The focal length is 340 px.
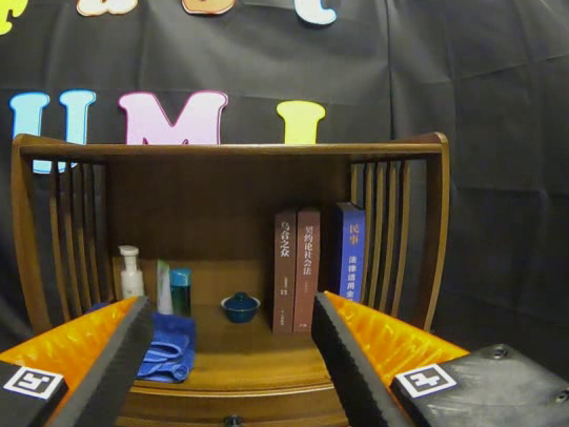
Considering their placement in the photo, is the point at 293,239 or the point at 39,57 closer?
the point at 293,239

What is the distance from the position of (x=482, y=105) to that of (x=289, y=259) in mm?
784

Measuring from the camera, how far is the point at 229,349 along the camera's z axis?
0.548m

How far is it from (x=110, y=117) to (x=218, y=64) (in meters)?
0.386

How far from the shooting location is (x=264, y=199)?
2.387 feet

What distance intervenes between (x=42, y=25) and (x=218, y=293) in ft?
3.784

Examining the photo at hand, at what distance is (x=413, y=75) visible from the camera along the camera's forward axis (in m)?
1.050

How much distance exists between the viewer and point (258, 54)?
3.241 feet

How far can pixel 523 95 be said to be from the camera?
2.400ft

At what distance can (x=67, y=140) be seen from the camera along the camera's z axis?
874 millimetres

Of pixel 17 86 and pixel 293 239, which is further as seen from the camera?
pixel 17 86

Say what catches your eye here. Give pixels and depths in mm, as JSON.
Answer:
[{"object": "small round dark-blue bowl", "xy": [241, 307], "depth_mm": 636}, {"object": "crumpled blue cloth", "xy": [169, 347], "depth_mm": 449}, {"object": "white pump bottle", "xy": [130, 275], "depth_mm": 585}, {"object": "teal cylindrical bottle", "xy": [182, 292], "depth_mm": 604}]

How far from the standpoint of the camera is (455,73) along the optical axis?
36.77 inches

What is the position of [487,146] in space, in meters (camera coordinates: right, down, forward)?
(0.603, -0.192, 0.868)

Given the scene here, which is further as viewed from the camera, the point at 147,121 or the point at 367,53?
the point at 367,53

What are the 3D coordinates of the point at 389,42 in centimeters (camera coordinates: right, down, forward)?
(41.6, -69.8, 108.7)

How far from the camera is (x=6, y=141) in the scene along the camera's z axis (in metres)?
0.820

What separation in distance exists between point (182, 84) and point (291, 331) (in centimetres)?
83.6
